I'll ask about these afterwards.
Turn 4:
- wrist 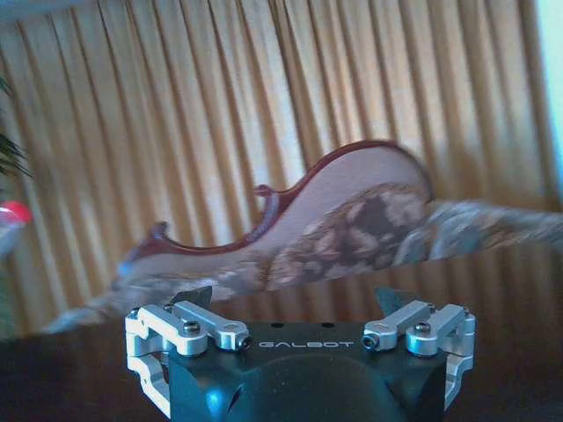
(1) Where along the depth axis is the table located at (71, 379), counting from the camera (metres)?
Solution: 0.41 meters
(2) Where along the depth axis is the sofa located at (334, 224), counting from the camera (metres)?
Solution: 1.46 meters
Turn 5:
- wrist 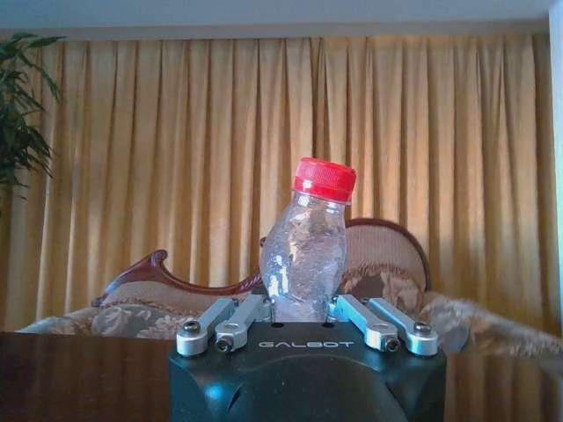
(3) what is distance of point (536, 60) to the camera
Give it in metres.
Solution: 2.27 meters
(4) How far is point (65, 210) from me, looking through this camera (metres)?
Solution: 2.39 meters
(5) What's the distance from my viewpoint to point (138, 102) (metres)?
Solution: 2.41 meters
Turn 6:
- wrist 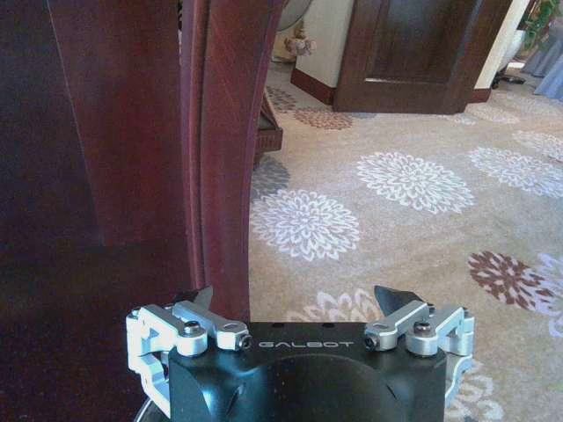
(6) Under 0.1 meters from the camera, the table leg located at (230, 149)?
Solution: no
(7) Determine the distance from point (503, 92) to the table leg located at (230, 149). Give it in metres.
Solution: 3.03 meters
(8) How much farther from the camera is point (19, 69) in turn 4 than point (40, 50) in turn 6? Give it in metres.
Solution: 1.75 meters
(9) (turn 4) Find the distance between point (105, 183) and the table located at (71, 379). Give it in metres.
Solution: 2.15 meters
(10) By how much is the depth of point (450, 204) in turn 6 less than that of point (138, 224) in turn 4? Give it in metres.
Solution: 1.14 meters
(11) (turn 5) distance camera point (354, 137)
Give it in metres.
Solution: 2.34 meters
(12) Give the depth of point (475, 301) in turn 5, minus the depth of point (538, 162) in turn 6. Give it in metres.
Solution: 0.56 meters
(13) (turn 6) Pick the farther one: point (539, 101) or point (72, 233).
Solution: point (539, 101)
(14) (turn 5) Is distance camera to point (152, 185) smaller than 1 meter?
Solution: no
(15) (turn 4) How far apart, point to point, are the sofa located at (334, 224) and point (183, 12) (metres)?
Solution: 1.72 meters
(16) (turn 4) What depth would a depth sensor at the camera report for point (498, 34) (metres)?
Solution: 2.11 meters
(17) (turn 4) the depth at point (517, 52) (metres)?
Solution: 2.09 meters
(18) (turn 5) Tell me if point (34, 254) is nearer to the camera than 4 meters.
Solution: yes
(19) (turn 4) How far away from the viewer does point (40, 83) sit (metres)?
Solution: 2.26 meters
